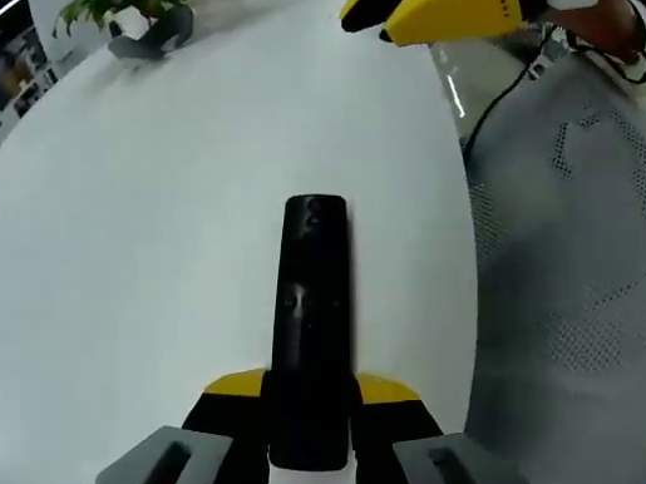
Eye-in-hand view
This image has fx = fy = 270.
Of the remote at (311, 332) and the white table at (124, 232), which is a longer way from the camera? the white table
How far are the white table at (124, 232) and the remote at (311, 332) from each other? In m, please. 0.157 m
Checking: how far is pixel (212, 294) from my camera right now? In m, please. 0.142 m
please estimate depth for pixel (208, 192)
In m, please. 0.175 m
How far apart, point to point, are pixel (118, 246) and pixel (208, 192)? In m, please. 0.082 m
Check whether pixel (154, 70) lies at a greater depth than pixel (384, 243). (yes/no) yes
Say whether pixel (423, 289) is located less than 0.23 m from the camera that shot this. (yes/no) yes
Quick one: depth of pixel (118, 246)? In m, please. 0.152 m
